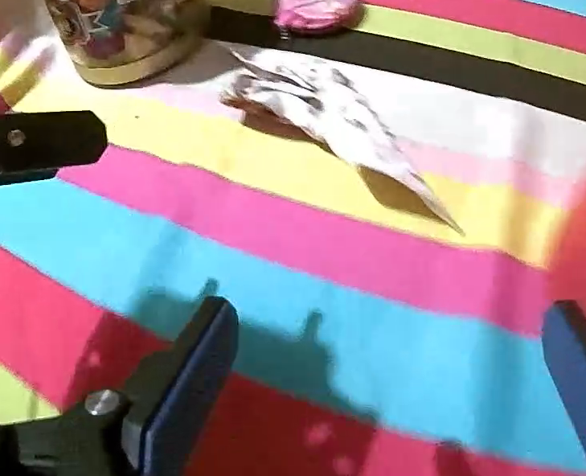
Out of the surface at (x=343, y=289) and the surface at (x=486, y=414), which is closer in?

The surface at (x=486, y=414).

Could you estimate how far the striped tablecloth seen at (x=351, y=359) is from the camera, in centimeters?

24.0 cm.

I'd like the distance from the camera to the surface at (x=535, y=342). Give it in centimeters.

22.6 cm.

Depth to the surface at (x=74, y=10), please. Give it in centimeters.

31.6 cm.

In this picture, how far from the camera is the surface at (x=203, y=275), in centimeters?

27.7 cm.

How far into the scene is the surface at (x=57, y=20), counting from the camera, in centimeters?

33.8 cm.

